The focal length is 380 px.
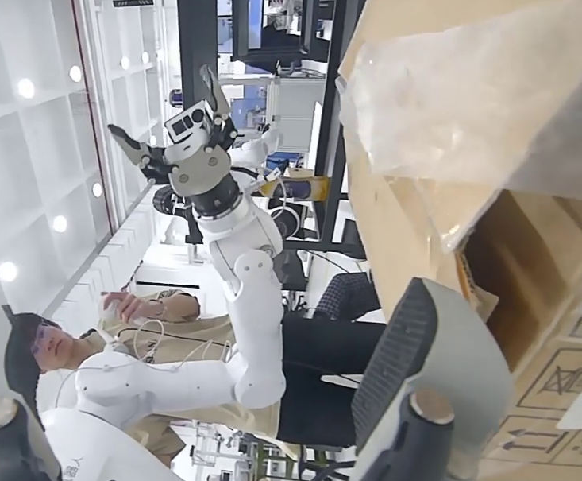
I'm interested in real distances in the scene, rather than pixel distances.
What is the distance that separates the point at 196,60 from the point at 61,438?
2.464 ft

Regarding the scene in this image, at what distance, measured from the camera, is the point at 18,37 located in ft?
13.024

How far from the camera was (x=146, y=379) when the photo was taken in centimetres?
64.1

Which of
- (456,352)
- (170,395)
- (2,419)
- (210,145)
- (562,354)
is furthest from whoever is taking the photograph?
(170,395)

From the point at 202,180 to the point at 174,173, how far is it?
3.4cm

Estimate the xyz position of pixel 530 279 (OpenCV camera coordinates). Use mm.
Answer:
(81, 15, 146)

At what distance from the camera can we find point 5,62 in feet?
12.531

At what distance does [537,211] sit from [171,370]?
2.192ft

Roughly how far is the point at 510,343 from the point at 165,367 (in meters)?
0.653

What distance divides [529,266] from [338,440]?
1.075m

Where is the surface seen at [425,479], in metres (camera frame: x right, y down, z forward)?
(0.023, 0.042, 0.068)

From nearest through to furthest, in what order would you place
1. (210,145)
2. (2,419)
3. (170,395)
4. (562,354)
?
(2,419) → (562,354) → (210,145) → (170,395)

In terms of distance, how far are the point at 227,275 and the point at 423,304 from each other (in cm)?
45.6

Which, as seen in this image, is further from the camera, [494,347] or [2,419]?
[494,347]

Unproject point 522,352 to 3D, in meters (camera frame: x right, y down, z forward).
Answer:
(0.079, 0.040, 0.145)

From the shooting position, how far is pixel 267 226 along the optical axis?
523 millimetres

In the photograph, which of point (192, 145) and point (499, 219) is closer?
point (499, 219)

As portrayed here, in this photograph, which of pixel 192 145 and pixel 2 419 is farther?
pixel 192 145

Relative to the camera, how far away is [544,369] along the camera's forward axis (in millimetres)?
147

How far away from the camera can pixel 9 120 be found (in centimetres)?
390.4

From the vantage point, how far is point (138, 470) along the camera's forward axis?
456 millimetres

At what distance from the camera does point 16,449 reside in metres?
0.061

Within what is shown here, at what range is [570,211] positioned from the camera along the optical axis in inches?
5.22
